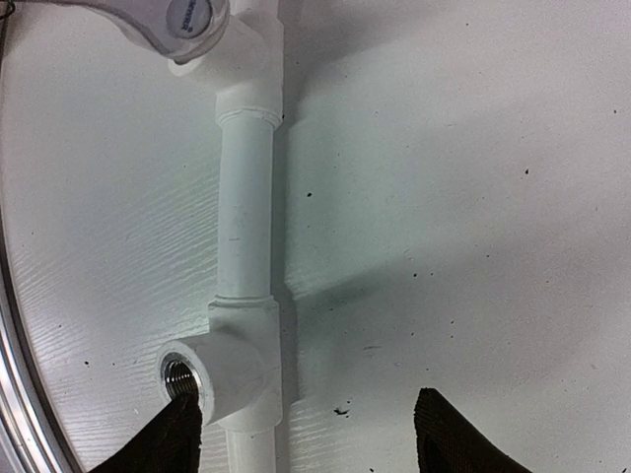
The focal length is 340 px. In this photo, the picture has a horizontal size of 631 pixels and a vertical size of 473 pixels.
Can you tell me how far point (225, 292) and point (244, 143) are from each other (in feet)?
0.225

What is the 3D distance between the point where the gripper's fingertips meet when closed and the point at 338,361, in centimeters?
7.6

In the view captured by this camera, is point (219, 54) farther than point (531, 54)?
No

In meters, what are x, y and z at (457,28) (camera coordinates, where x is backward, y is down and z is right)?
(-0.169, -0.129, 0.092)

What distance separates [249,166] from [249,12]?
0.091 metres

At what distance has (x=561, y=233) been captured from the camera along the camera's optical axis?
155mm

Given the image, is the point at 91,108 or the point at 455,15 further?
the point at 91,108

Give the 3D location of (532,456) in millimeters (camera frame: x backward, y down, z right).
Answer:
(-147, 135, 138)

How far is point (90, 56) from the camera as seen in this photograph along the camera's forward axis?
20.4cm

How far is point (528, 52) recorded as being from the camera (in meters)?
0.162

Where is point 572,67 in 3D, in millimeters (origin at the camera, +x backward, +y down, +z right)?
(-157, -112, 174)

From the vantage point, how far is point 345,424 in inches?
6.47

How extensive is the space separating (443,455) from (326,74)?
0.606 feet

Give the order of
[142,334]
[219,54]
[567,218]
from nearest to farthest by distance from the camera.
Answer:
[219,54] < [567,218] < [142,334]

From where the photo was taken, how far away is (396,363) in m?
0.163

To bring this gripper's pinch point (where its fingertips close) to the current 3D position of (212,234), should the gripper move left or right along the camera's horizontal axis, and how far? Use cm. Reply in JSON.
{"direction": "left", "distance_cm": 5.4}

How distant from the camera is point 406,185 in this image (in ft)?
0.551

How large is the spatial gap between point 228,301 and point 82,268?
0.123 metres

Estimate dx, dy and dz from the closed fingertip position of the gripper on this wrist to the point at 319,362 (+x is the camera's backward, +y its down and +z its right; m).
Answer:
(-0.074, 0.014, 0.004)

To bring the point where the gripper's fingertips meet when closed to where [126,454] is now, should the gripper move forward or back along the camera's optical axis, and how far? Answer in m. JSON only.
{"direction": "back", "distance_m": 0.036}

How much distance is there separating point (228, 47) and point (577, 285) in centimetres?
21.9

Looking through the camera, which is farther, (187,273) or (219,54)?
(187,273)

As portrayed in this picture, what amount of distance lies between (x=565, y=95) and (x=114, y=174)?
0.953 feet

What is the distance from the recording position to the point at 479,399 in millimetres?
155

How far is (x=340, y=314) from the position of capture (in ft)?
0.553

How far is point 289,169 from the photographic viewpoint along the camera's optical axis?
176 millimetres

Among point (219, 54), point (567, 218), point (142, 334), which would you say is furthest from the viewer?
point (142, 334)
